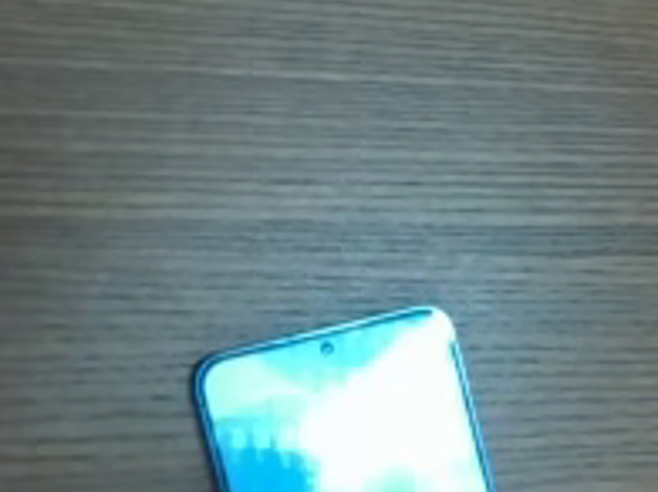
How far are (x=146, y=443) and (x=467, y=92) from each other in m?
0.142

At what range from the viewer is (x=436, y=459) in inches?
12.63

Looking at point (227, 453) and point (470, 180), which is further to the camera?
point (470, 180)

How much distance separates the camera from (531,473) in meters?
0.334

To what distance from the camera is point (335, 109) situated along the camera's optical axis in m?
0.340

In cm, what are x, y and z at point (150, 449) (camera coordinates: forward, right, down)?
(31.8, -4.8, 5.7)

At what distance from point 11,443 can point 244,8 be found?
13.8cm

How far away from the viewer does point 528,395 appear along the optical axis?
0.337m

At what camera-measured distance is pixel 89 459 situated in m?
0.315

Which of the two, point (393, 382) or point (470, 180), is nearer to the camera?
point (393, 382)

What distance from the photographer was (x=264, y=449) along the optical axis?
31.5 centimetres

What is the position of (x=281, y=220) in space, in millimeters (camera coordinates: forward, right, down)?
(333, -12, -7)

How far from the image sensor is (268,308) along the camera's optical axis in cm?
32.9

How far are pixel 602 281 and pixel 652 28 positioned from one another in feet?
0.290

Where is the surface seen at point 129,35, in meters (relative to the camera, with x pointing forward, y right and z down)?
(0.334, -0.053, -0.058)

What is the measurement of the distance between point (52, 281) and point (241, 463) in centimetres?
7.0

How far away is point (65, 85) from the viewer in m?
0.329

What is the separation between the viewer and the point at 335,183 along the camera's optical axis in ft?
1.106

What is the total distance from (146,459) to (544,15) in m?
0.183

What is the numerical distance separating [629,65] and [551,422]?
121 millimetres
